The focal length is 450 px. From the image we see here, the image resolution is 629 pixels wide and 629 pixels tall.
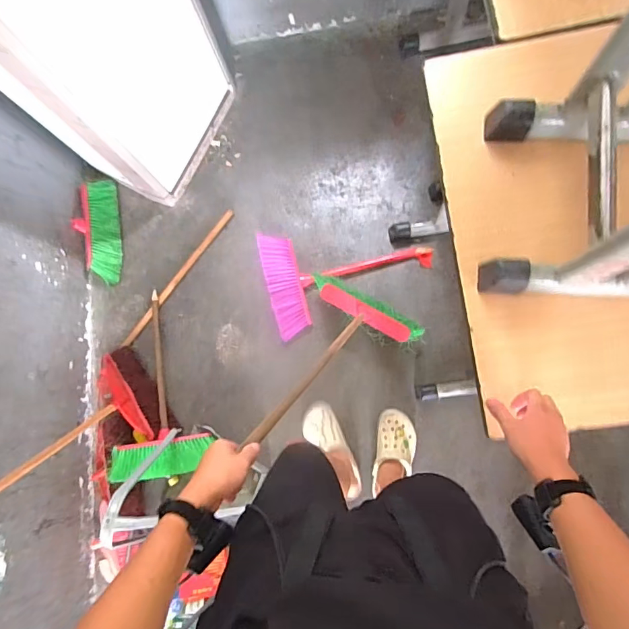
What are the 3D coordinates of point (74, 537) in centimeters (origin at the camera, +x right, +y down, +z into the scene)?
(-73.7, 68.3, 135.5)

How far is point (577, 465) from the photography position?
1.410m

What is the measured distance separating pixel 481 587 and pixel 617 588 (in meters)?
0.126

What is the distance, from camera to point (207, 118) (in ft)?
5.256

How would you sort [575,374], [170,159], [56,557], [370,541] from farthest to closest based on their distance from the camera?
[170,159] → [56,557] → [575,374] → [370,541]

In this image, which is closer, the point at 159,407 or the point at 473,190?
the point at 473,190

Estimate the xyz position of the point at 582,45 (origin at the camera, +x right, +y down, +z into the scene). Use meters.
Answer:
(0.415, -0.415, 0.728)

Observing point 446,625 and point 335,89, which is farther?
point 335,89

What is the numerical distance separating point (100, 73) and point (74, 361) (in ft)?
2.746

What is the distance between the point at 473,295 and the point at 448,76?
1.241 feet

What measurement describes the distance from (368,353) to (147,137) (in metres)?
0.943

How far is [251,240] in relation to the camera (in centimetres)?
156.8

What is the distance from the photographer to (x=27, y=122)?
1393 mm

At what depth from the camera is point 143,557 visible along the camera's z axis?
459 millimetres

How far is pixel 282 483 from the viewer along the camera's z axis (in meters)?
0.741

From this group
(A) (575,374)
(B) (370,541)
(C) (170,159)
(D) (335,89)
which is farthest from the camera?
(D) (335,89)

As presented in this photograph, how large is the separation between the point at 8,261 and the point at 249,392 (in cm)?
78.4

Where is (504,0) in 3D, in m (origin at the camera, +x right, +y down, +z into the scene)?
(0.337, -0.555, 0.839)

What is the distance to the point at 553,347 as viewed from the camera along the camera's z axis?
0.754m

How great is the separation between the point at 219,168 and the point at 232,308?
0.509 metres

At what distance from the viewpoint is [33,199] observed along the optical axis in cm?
136.8

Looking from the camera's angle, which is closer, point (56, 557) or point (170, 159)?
point (56, 557)

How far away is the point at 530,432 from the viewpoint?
58.5cm
